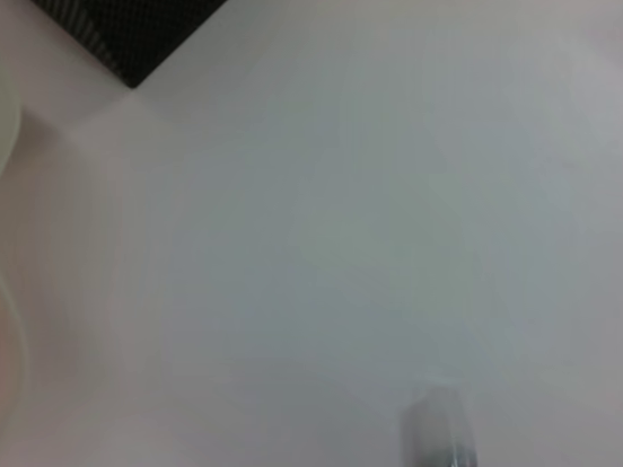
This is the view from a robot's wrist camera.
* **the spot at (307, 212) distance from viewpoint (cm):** 21.2
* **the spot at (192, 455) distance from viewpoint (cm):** 19.6
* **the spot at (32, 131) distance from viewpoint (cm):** 21.6
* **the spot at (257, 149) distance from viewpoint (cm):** 21.7
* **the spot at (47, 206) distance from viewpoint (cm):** 21.1
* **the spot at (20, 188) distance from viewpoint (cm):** 21.2
